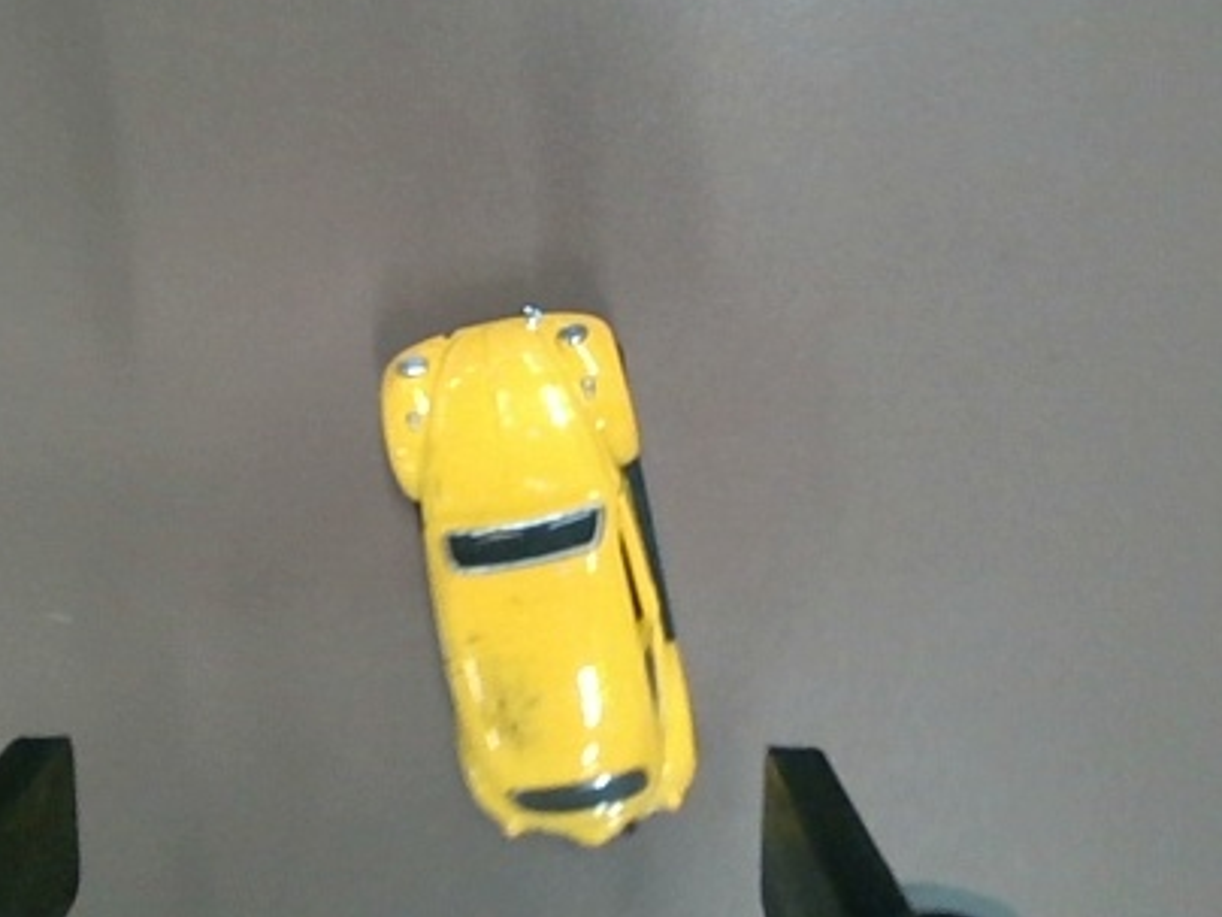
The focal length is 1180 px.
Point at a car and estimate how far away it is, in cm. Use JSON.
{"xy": [542, 570], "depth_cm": 20.8}
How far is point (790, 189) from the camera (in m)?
0.23
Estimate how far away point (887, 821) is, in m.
0.24
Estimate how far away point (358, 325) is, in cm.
23.7
